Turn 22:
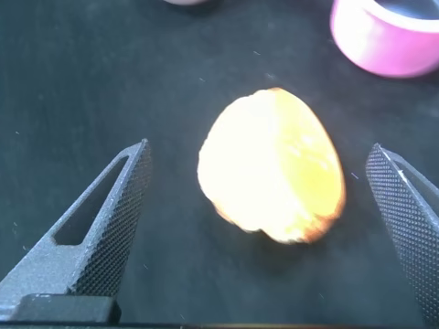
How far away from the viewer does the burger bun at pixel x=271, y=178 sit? Roughly 129 millimeters from the viewpoint.
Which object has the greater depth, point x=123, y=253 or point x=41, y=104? Point x=41, y=104 is more distant.
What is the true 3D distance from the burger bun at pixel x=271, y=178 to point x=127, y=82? Around 141 millimeters.
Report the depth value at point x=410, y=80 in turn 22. I'd say 185 millimeters.
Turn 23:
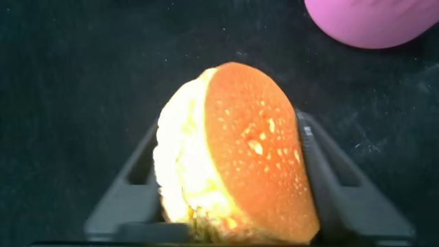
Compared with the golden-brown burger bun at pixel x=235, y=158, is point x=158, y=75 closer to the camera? no
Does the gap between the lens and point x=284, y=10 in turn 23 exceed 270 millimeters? no
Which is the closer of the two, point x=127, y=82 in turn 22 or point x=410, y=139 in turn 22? Point x=410, y=139 in turn 22.
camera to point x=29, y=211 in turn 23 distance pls Approximately 131 millimeters.
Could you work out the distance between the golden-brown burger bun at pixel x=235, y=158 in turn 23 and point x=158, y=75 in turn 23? I get 93 millimeters.
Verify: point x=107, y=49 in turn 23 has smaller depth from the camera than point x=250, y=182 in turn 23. no
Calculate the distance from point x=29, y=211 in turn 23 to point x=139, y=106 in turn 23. Looks like 90 millimeters.
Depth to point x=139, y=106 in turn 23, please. The camera is 138 millimeters from point x=139, y=106 in turn 23.
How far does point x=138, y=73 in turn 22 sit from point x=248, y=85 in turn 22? 81 millimeters
